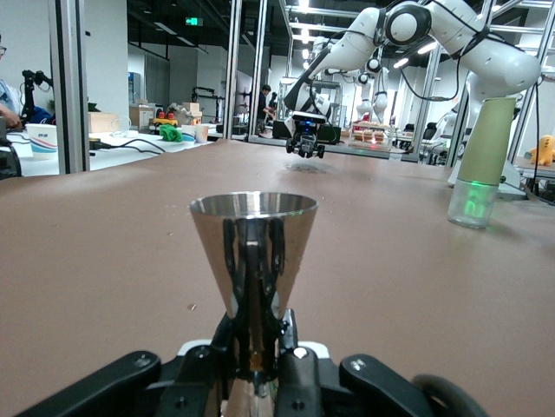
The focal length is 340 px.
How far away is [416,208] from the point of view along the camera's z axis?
73.5cm

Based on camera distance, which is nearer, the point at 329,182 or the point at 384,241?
the point at 384,241

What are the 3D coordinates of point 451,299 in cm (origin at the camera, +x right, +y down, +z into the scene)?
(17.9, 9.1, 34.8)

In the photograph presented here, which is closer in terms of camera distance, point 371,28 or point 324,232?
point 324,232

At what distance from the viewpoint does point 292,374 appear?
10.4cm

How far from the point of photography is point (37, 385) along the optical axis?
0.634ft

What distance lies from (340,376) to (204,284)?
235 mm

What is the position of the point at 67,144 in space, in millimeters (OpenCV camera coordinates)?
(-392, -124, 613)

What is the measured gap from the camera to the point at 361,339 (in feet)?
0.876

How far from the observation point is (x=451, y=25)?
936mm

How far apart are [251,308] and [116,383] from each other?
0.046m

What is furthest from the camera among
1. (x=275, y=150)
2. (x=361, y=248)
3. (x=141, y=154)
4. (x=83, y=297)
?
(x=275, y=150)

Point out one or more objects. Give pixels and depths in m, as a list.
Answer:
- metal cup (252,252): 0.107 m

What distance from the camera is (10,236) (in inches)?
14.88

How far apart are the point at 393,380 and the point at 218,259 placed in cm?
6.6

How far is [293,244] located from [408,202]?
0.738m

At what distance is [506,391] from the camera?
22.8 centimetres

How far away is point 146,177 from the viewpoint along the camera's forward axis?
2.443ft
